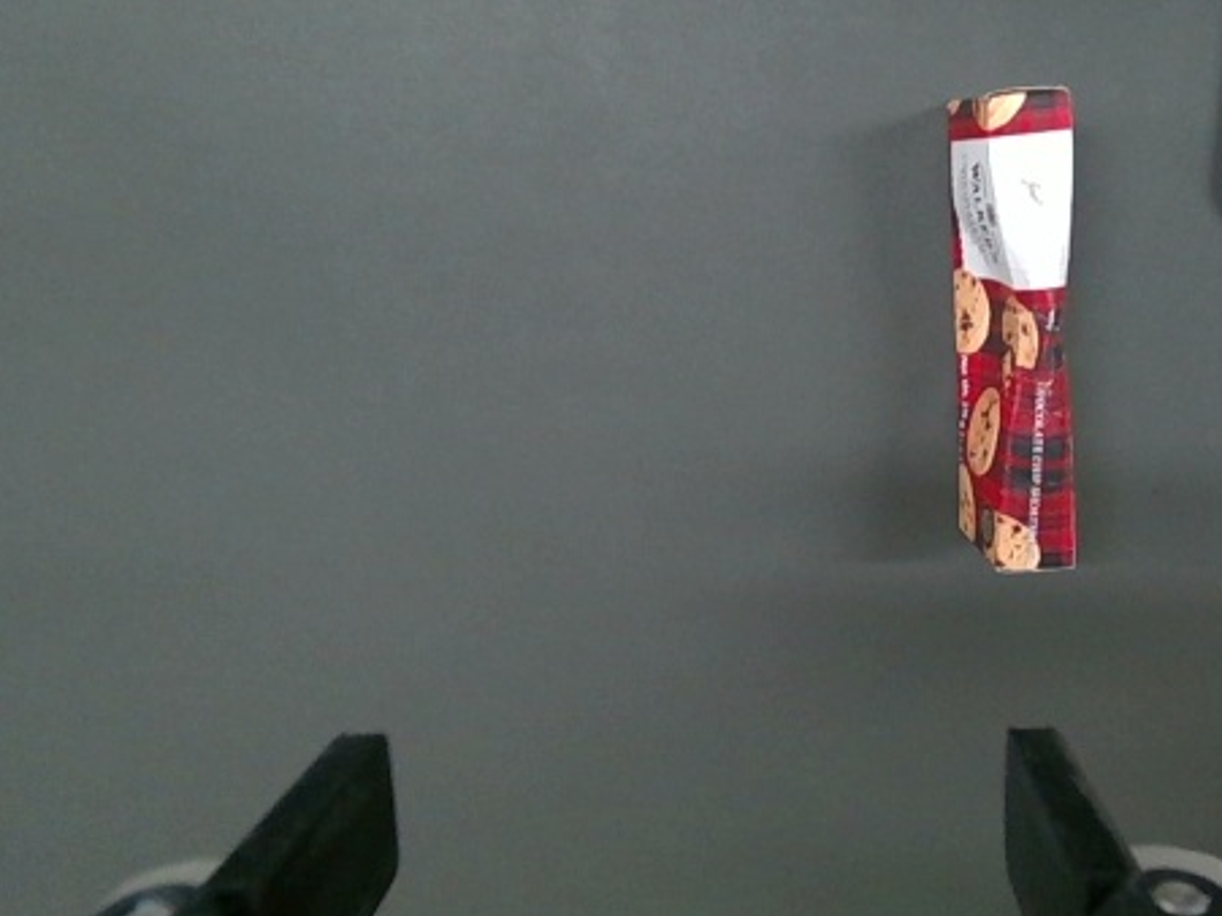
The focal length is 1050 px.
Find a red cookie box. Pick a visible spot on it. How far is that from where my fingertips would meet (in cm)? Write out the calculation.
Where the fingertips would meet: pixel (690, 735), depth ≈ 16.3 cm
Red cookie box: pixel (1012, 139), depth ≈ 48.4 cm
Forward = object depth - fingertip depth = 48.4 - 16.3 = 32.1 cm
Right of the fingertips ≈ 12.4 cm
Down from the fingertips ≈ -17.2 cm
Distance = sqrt(forward^2 + right^2 + down^2) = sqrt(32.1^2 + 12.4^2 + (-17.2)^2) = 38.5 cm
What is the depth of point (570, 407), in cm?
60.1
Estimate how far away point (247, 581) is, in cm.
62.7
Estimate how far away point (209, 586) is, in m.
0.628
